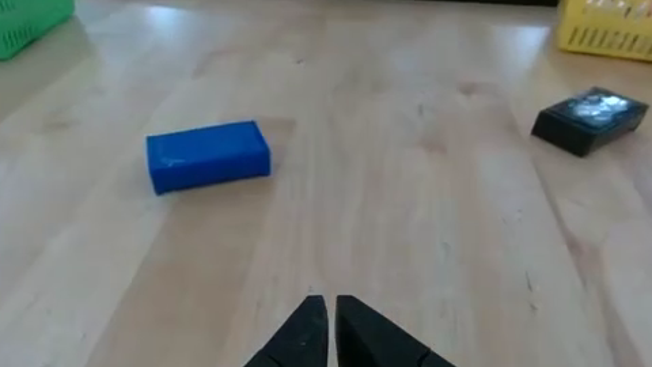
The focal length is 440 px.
Q1. If the arm must grab whichever item is horizontally nearer the right edge of the image, which does it take, the blue block located at 212,154 or the black block located at 580,124?
A1. The black block

Q2. From the viewpoint of someone standing in front of the camera but facing toward the lens, on which side, right or left, does the blue block located at 212,154 sit relative to the black block located at 580,124?
A2. Right

